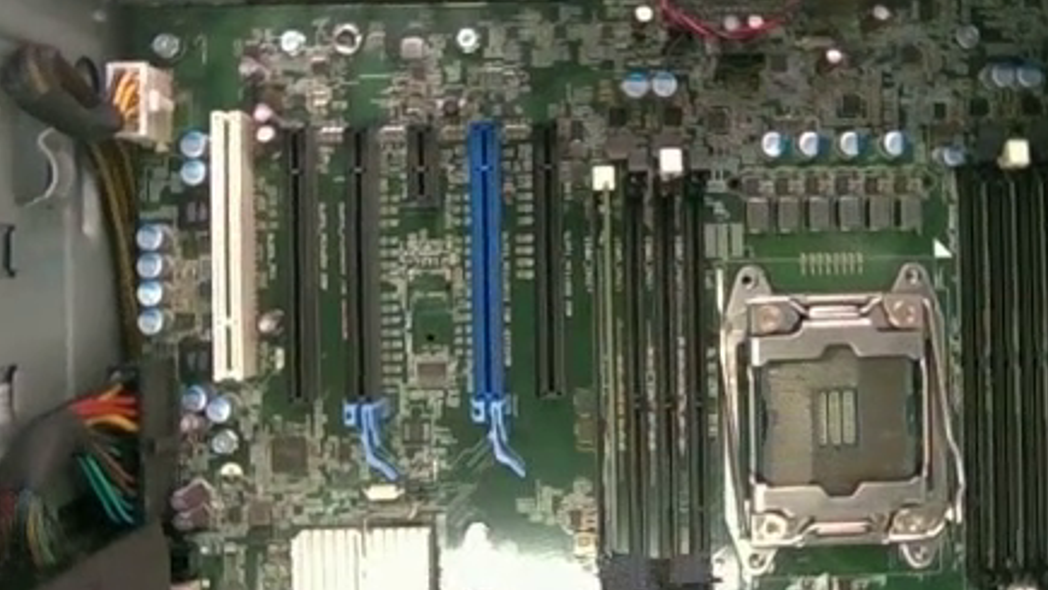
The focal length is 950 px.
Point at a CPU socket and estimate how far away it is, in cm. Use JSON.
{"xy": [839, 439], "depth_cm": 32.5}
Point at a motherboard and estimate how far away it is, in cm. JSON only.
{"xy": [540, 292], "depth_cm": 31.5}
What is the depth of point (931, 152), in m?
0.330
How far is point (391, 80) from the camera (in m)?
0.324
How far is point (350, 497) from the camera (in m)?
0.320
